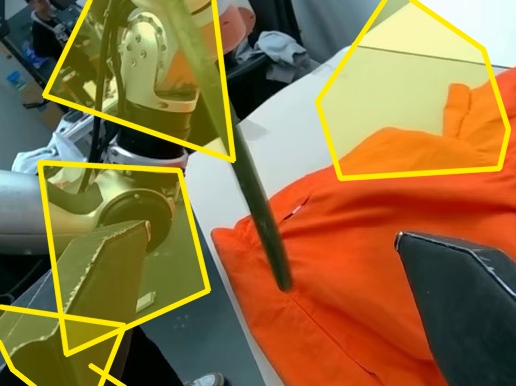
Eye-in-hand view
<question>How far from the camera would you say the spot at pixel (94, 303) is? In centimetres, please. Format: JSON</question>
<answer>{"estimate_cm": 6.6}</answer>
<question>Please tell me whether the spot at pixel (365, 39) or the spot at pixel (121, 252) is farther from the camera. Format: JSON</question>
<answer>{"estimate": "spot at pixel (365, 39)"}</answer>
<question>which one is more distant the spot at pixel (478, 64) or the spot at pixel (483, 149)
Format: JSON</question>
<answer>{"estimate": "spot at pixel (478, 64)"}</answer>
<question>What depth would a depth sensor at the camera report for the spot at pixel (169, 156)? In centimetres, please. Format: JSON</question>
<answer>{"estimate_cm": 32.2}</answer>
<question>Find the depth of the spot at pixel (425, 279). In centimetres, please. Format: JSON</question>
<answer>{"estimate_cm": 9.2}</answer>
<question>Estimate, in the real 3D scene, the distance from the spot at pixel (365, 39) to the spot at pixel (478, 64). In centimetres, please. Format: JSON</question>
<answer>{"estimate_cm": 27.6}</answer>
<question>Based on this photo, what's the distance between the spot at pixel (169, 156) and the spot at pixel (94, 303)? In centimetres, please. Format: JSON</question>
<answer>{"estimate_cm": 26.4}</answer>
